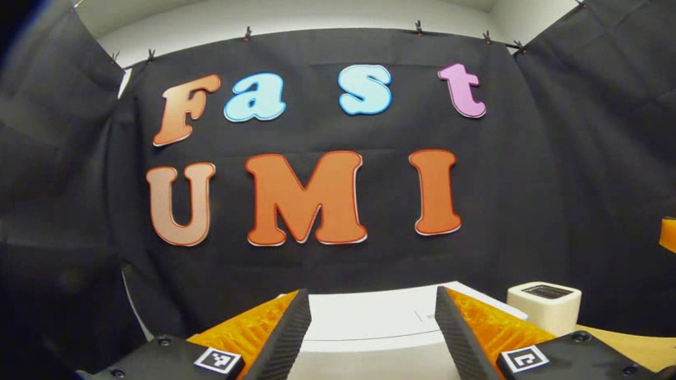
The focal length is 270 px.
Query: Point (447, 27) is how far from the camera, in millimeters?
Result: 1460 mm
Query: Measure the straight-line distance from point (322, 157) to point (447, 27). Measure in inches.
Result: 64.7 in
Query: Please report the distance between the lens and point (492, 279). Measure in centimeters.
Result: 65.7 cm
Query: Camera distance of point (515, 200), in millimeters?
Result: 697 mm
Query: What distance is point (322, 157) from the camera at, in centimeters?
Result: 80.2 cm
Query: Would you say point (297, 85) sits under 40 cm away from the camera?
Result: no
